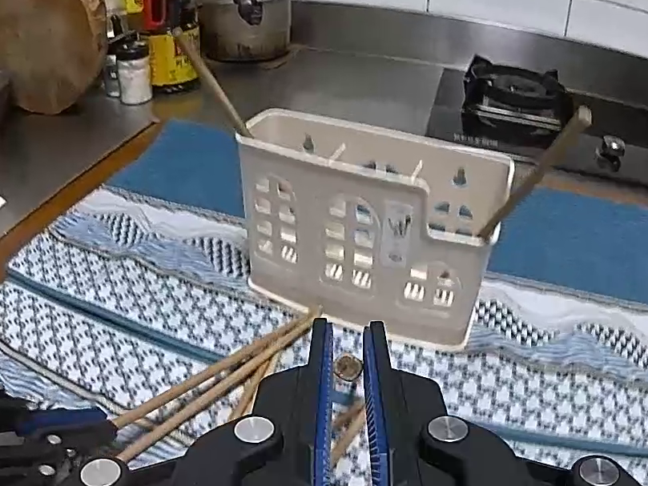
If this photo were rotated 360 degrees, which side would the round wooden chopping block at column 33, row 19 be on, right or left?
left

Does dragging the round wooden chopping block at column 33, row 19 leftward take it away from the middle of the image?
yes

